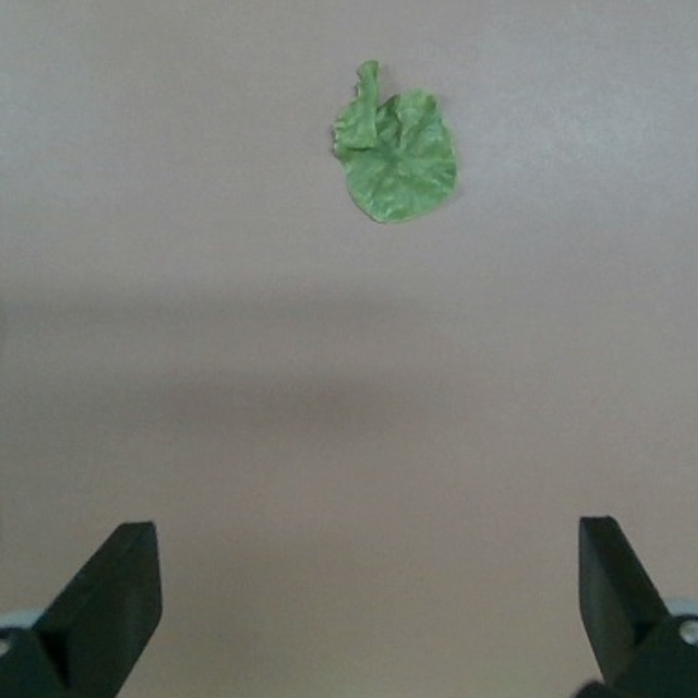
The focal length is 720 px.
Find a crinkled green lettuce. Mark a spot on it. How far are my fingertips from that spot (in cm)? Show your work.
Where the fingertips would meet: at (371, 529), depth ≈ 16.4 cm
Crinkled green lettuce: at (397, 161), depth ≈ 62.5 cm
Ahead = object depth - fingertip depth = 62.5 - 16.4 = 46.1 cm
Right of the fingertips ≈ -0.7 cm
Down from the fingertips ≈ -15.3 cm
Total distance = √(ahead² + right² + down²) = √(46.1² + (-0.7)² + (-15.3)²) = 48.6 cm
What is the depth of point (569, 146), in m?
0.621
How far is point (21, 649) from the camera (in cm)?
10.4
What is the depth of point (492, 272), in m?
0.634
